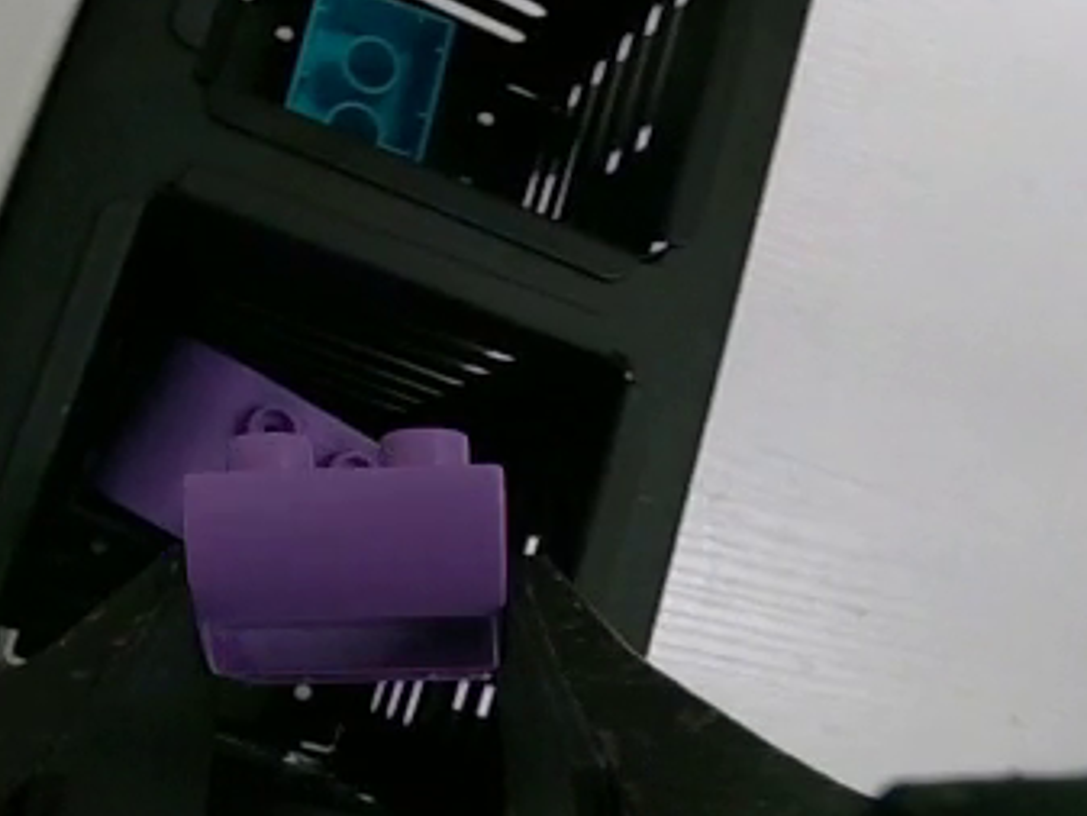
<question>To bring the purple brick near (324, 569) to the black container near (511, 278), should the robot move it toward the left or the right side of the image?</question>
<answer>Right.</answer>
<question>quick one: in the image, would the black container near (511, 278) go down or up to get to the purple brick near (324, 569)?</question>
<answer>Down.</answer>
<question>What depth direction, closer to the camera or farther from it, takes the purple brick near (324, 569) to the black container near (511, 278)?</question>
<answer>Farther.</answer>
<question>Is the purple brick near (324, 569) narrow enough for a 21 millimetres grip?</question>
<answer>No.</answer>
